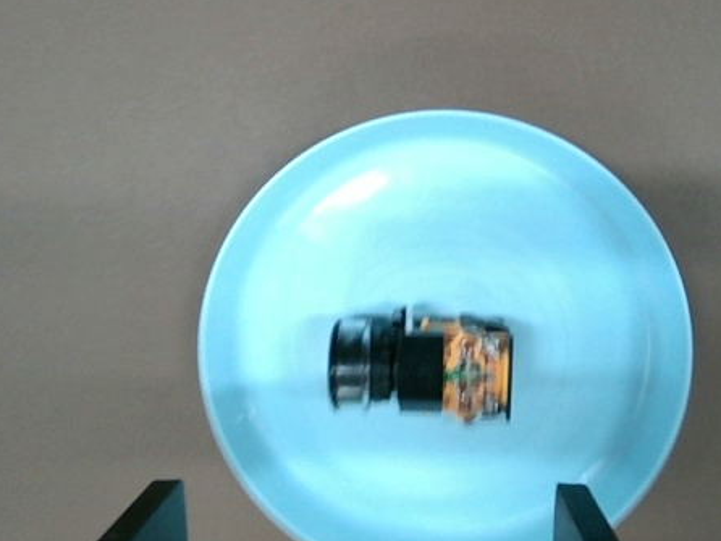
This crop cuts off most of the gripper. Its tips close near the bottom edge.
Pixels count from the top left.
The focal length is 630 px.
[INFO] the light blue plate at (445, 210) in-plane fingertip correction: right 2.4 cm, up 8.2 cm
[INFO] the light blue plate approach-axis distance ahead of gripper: 8.1 cm
